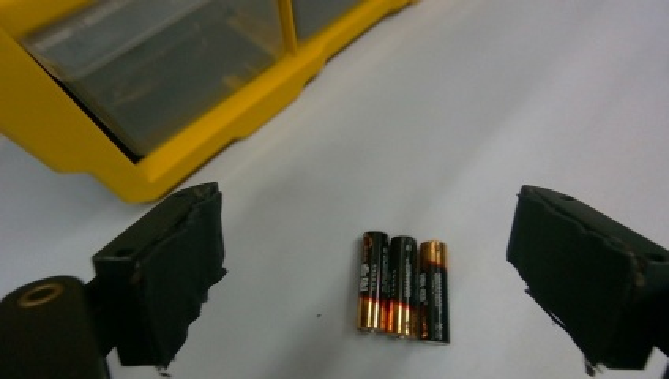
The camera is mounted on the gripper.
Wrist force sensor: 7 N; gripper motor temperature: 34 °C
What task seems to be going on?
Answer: The robot seems to be getting ready to pick up small items from the table.
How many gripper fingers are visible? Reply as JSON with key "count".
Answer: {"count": 2}
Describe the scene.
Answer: A few black and copper-coloured batteries stand out side by side on a pale, plain surface, between two dark gripper fingers. A yellow frame with clear, greyish panels or bins sits at the upper left.
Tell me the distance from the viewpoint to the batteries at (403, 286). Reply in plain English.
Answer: The batteries at (403, 286) lies at roughly 0.168 m from the camera.
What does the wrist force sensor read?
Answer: The wrist force sensor reads 7 N.
